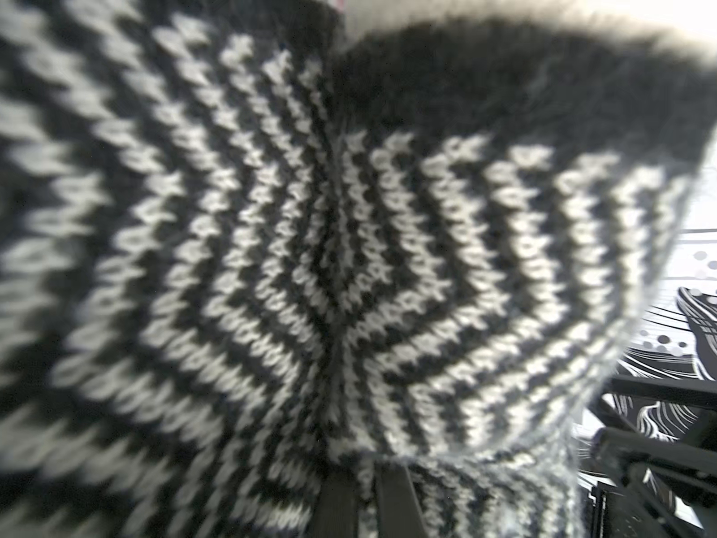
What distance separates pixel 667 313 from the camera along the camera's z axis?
1.703 ft

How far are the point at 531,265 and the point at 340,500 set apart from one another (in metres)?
0.06

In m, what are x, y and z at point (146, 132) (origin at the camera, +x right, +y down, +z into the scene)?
(-0.034, -0.020, 0.049)

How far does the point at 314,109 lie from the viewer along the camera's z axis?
7.1 cm

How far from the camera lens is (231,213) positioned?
5.9cm

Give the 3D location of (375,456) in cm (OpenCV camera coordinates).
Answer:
(0.4, 4.4, 7.6)

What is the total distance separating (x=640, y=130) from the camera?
0.05 meters

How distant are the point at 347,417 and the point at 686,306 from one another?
0.70 metres

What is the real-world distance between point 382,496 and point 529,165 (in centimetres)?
6.8

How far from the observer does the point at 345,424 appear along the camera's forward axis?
0.272 feet

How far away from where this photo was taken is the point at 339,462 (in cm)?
7.6

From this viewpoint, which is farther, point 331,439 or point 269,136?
point 331,439

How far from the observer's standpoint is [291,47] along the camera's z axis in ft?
0.21

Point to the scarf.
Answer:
(346,255)

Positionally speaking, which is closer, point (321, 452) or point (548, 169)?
point (548, 169)

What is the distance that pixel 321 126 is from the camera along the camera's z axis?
74 mm

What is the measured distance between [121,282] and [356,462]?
0.07 meters

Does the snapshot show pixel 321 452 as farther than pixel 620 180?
Yes
